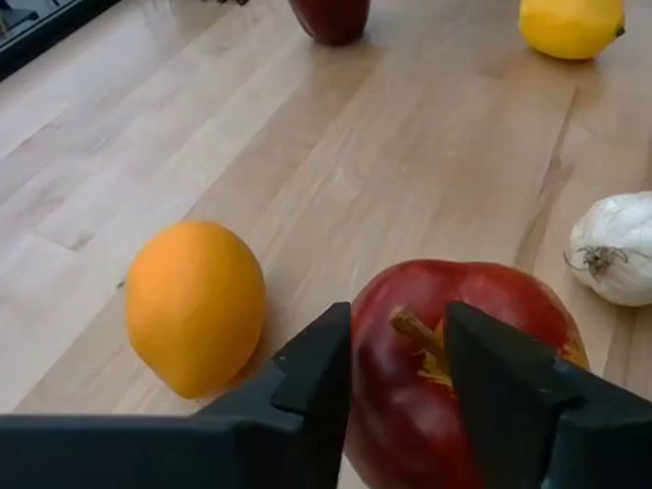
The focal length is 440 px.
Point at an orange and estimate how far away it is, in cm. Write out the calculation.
Location: (194, 306)
Opposite edges: (142, 359), (250, 251)
Size in pixels = sqrt((250 - 142)^2 + (359 - 251)^2) = 153 px
Real size: about 6.1 cm
Distance from the camera = focal length * real size / size in pixels = 440 * 6.1 / 153 = 17.5 cm
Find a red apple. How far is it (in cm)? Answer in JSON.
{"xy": [394, 387], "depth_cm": 10.3}
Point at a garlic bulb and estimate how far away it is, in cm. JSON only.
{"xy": [636, 245], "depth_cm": 16.2}
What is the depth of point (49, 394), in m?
0.209
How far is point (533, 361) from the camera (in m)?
0.071
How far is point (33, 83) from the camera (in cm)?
40.1
